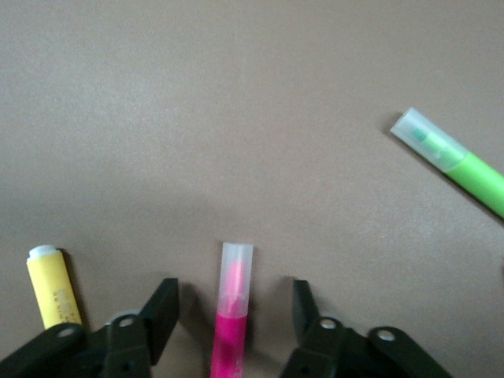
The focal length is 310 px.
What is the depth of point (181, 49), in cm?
17.5
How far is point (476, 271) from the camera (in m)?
0.154
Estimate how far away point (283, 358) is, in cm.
15.5
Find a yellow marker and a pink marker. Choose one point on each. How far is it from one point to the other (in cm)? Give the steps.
Yellow marker: at (53, 296), depth ≈ 15.1 cm
Pink marker: at (235, 316), depth ≈ 14.7 cm
Offset across the image ≈ 9.2 cm
Depth offset = 15.1 - 14.7 = 0.4 cm
Straight-line distance = √(offset across the image² + depth offset²) = √(9.2² + 0.4²) = 9.2 cm
